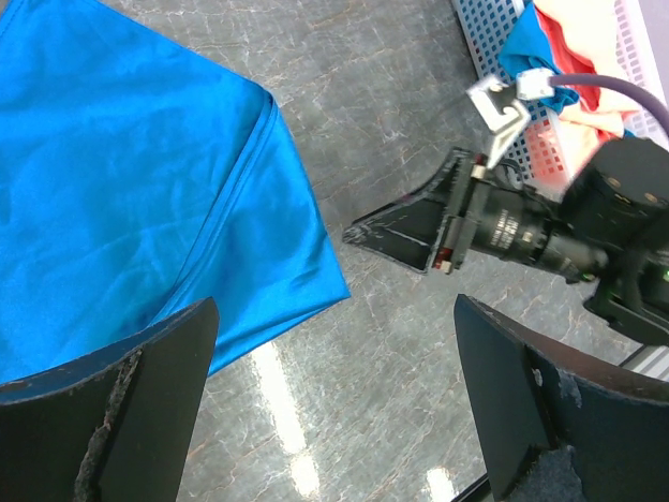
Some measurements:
Estimate the camera's range to the spot at pixel column 153, row 490. I need it in mm. Format: JSON
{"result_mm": 98}
From the camera, how far is the spot at pixel column 353, row 216 in mm? Format: JSON
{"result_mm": 430}
Judging from the image, how far is the spot at pixel column 376, row 151 from the spot at pixel column 620, row 74 in mm? Format: JSON
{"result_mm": 359}
please estimate depth for the spot at pixel column 600, row 161
I need it in mm. Format: JSON
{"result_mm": 262}
How far is the spot at pixel column 153, row 490 away from the spot at pixel column 353, row 216 in mm? Format: JSON
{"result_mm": 350}
The spot at pixel column 543, row 364 is less than 200 mm from camera, true? Format: JSON
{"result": true}
Given the spot at pixel column 315, row 207 and the spot at pixel column 620, row 74, return the one farther from the camera. Format: JSON
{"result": "spot at pixel column 620, row 74"}
